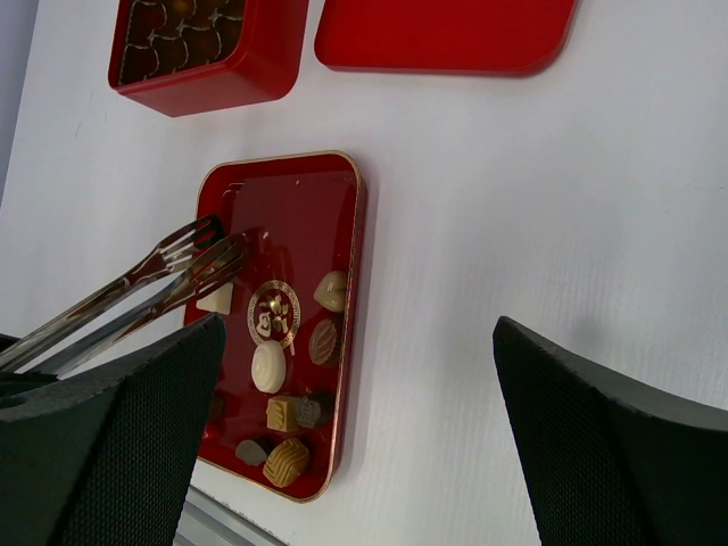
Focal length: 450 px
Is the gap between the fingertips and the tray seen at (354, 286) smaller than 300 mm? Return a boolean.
True
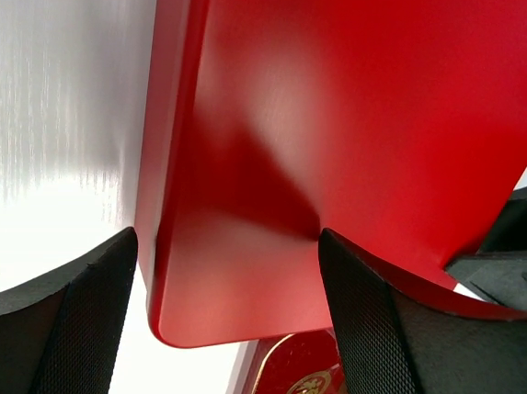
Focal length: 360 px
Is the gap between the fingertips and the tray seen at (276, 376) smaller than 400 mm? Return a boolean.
True
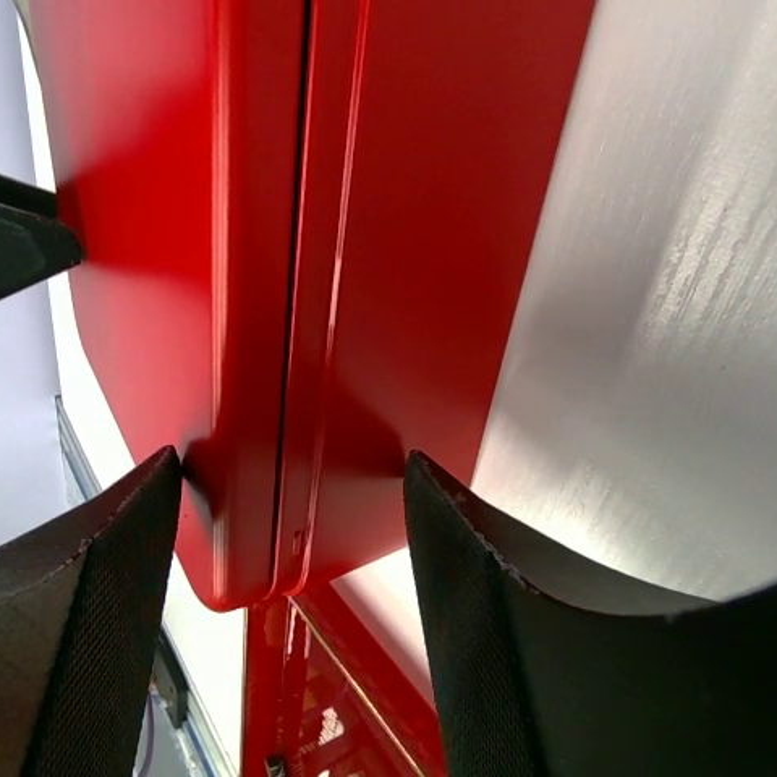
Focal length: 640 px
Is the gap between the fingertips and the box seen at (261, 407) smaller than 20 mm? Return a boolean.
False
